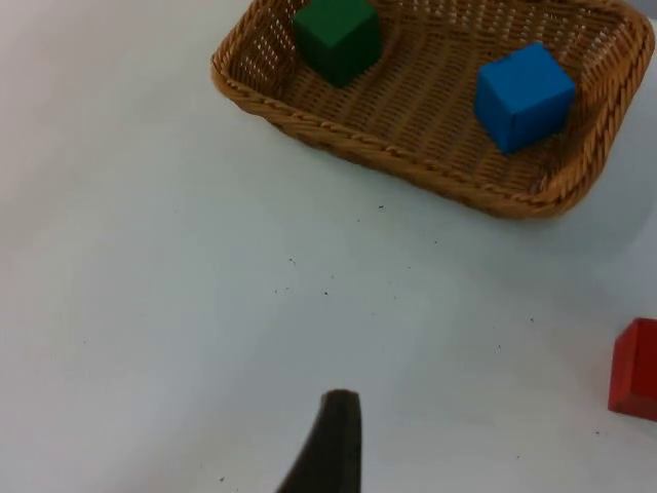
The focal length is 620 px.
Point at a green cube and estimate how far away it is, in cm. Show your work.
Location: (336, 31)
Edge pixels: (296, 43), (381, 43)
Span in pixels = 381 - 296 = 85 px
Real span: about 7.1 cm
Depth = focal length * real span / span in pixels = 620 * 7.1 / 85 = 51.8 cm
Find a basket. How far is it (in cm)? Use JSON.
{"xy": [402, 120], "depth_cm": 50.9}
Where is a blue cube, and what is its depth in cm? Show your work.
Location: (526, 92)
Edge pixels: (478, 118), (568, 77)
Span in pixels = sqrt((568 - 478)^2 + (118 - 77)^2) = 99 px
Real span: about 7.1 cm
Depth = focal length * real span / span in pixels = 620 * 7.1 / 99 = 44.5 cm
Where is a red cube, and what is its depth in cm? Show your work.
Location: (632, 387)
Edge pixels: (632, 321), (632, 415)
Span in pixels = 415 - 321 = 94 px
Real span: about 5.9 cm
Depth = focal length * real span / span in pixels = 620 * 5.9 / 94 = 38.9 cm
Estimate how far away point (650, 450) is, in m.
0.393
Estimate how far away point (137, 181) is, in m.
0.530
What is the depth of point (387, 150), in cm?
43.4
